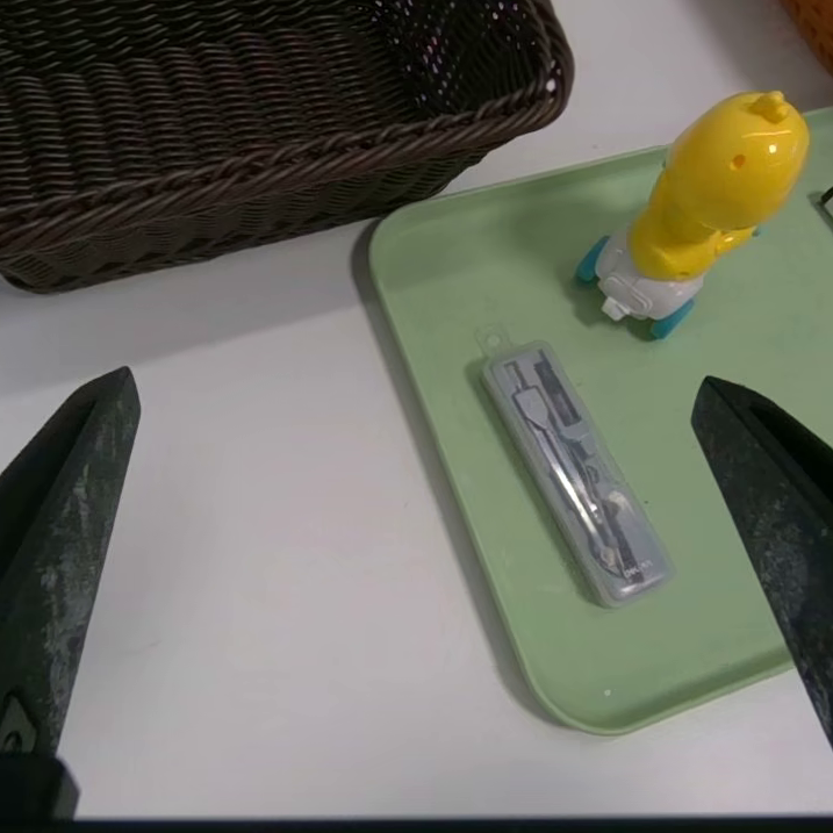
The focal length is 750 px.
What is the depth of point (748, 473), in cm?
10.5
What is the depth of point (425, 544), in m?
0.338
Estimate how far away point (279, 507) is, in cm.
34.1
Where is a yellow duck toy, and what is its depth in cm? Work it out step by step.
Pixel: (735, 160)
Opposite edges: (606, 313), (789, 104)
Size in pixels = √((789 - 606)² + (313 - 104)²) = 278 px
Real size ≈ 11.6 cm
Distance = focal length · real size / size in pixels = 750 · 11.6 / 278 = 31.3 cm
